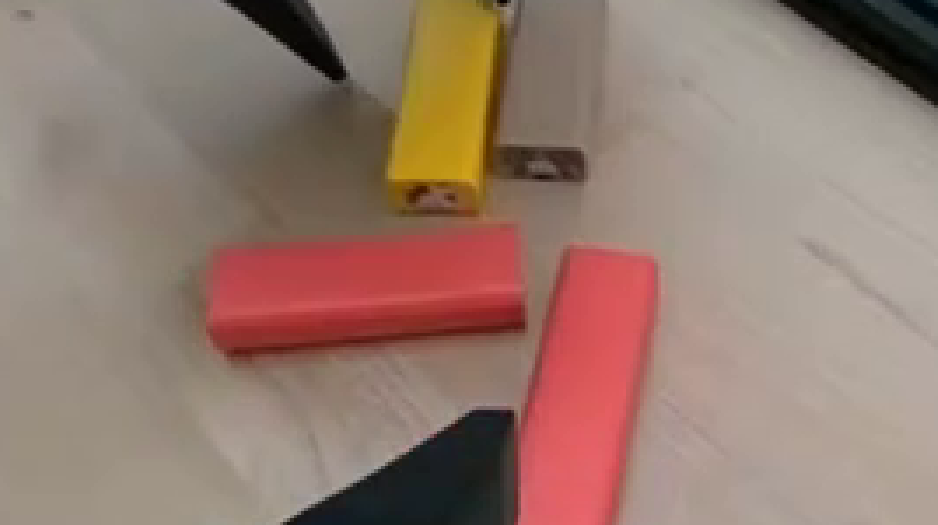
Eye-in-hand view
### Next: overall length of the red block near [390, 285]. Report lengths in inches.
It's 2.9 in long.

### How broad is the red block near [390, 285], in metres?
Roughly 0.024 m.

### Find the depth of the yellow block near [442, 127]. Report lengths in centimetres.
It's roughly 30.0 cm from the lens.

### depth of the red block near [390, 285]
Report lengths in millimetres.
Roughly 272 mm from the viewpoint.

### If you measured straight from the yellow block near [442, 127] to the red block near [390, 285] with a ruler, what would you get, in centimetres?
Close to 5.0 cm.

